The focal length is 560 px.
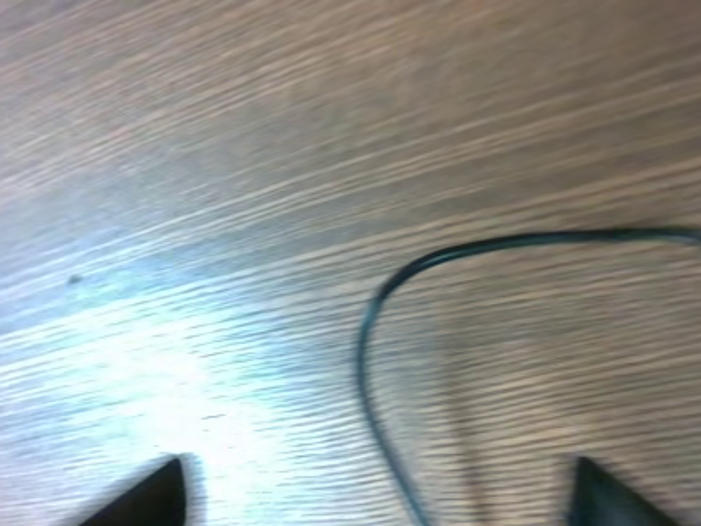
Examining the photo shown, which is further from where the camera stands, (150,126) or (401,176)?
(150,126)

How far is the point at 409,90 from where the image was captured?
0.178 m

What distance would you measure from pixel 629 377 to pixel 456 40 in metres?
0.113

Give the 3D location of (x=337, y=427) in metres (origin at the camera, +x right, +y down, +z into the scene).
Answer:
(-0.004, 0.052, 0.176)

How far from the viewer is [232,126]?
0.669ft

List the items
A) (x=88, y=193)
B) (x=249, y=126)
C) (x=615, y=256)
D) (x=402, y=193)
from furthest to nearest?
(x=88, y=193) > (x=249, y=126) > (x=402, y=193) > (x=615, y=256)

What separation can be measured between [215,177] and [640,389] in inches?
6.05

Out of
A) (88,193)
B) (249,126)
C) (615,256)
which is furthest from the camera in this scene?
(88,193)

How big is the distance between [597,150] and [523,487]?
9.7 centimetres

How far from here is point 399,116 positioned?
7.04 inches

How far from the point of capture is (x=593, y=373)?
14.8cm

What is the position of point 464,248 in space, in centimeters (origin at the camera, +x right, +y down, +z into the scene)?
(3.4, -0.4, 16.6)

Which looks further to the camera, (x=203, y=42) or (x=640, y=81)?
(x=203, y=42)

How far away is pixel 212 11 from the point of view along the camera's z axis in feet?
0.699

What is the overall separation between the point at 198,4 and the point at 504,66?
12.1cm

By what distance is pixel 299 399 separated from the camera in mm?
182

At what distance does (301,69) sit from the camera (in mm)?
195

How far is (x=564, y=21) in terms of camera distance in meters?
0.161

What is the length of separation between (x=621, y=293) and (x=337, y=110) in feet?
0.347

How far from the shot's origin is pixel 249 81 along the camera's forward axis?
0.203 meters

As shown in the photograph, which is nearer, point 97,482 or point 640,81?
point 640,81

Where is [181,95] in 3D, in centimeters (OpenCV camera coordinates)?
(-6.3, -6.3, 21.5)

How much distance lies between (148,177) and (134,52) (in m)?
0.052
